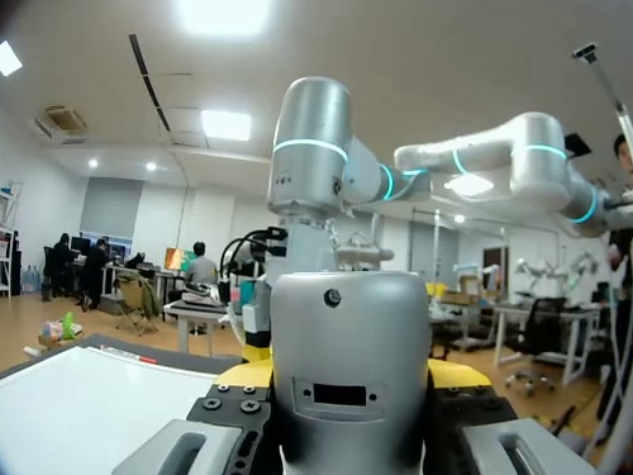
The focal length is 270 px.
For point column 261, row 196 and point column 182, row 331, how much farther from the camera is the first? 3.65 m, approximately.
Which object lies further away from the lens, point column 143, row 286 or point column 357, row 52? Point column 143, row 286, I'd say.
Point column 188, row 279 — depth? Its depth is about 3.59 m.
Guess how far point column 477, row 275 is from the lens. 3.59 m.
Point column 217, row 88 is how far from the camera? The camera is 2.26 m from point column 217, row 88.
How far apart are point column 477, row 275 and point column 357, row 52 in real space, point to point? It's about 3.55 m.
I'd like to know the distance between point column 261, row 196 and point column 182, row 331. Looks like 3.87 m.
